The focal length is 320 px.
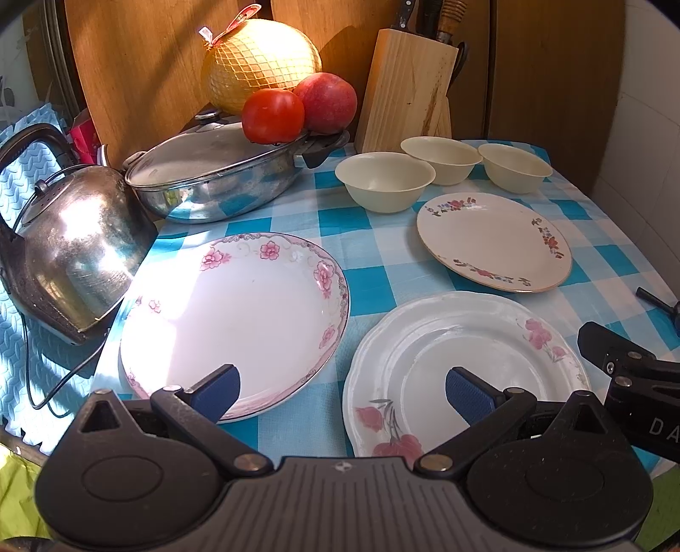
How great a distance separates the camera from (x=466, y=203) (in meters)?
0.35

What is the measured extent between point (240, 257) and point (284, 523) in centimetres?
26.5

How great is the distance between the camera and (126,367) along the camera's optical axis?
0.18 meters

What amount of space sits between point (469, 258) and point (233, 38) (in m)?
0.37

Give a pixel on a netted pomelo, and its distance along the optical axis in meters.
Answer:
(262, 68), 0.291 meters

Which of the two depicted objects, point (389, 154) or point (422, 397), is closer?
point (422, 397)

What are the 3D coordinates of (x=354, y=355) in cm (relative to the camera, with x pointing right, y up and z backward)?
(0.8, -4.0, -20.7)

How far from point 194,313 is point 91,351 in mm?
215

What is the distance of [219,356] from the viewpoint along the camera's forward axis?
0.23m

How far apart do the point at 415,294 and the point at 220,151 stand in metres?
0.25

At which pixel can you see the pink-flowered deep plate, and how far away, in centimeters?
(238, 323), 25.1 centimeters

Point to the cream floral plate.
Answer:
(495,240)

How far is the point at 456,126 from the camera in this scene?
50.7cm

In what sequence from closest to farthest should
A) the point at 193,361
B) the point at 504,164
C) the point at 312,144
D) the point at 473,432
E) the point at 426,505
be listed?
the point at 426,505, the point at 473,432, the point at 193,361, the point at 312,144, the point at 504,164

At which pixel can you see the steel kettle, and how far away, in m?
(81, 251), 0.281 m

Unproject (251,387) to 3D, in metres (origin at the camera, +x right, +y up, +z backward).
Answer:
(-0.063, -0.064, -0.205)

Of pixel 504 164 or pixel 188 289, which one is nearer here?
pixel 188 289

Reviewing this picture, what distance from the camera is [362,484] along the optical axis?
0.166 feet

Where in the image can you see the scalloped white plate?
[468,365]

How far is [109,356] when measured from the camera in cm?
23.2

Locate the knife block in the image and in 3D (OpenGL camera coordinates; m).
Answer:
[408,91], at (0.097, 0.300, -0.391)

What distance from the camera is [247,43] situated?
0.27 meters

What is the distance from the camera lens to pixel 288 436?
186 mm
